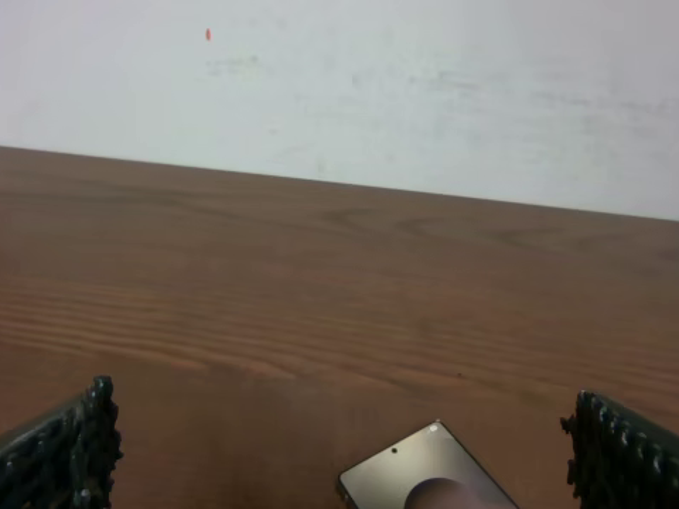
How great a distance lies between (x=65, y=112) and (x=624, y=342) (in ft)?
2.242

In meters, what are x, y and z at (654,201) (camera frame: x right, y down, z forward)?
(0.428, -0.072, 0.605)

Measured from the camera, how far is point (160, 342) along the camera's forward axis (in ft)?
1.111

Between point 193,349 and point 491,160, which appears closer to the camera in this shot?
point 193,349

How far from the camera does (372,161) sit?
599 millimetres

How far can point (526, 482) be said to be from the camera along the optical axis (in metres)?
0.265

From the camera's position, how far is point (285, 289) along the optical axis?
16.02 inches

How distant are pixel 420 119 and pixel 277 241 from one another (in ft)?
0.797

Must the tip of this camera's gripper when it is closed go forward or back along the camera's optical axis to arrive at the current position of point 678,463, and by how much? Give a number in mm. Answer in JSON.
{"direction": "back", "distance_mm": 31}

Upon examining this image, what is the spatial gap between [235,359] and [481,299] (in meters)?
0.226

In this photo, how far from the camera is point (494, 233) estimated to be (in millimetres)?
530

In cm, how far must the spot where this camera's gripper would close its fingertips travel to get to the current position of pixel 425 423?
22.1

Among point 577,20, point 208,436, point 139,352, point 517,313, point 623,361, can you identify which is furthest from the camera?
point 577,20

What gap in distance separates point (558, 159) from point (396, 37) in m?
0.257

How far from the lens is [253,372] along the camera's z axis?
0.321m

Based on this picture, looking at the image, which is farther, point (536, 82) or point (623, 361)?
point (536, 82)

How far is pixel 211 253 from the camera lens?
0.444 m

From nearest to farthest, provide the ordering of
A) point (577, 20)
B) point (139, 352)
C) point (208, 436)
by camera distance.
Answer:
point (208, 436)
point (139, 352)
point (577, 20)

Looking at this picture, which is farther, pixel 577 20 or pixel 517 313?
pixel 577 20

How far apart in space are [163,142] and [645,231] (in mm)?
637

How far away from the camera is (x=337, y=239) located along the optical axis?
48.8cm

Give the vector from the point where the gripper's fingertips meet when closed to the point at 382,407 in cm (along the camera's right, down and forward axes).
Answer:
(2.6, 6.8, 20.8)

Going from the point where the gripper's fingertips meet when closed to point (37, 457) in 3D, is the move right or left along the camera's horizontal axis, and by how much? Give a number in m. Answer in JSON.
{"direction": "left", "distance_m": 0.049}

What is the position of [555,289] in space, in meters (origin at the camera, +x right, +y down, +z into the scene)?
(0.212, 0.034, 0.443)

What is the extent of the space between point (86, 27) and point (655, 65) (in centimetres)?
66.8

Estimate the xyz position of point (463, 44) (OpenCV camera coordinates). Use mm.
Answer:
(142, -241, 521)

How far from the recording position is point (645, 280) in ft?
1.550
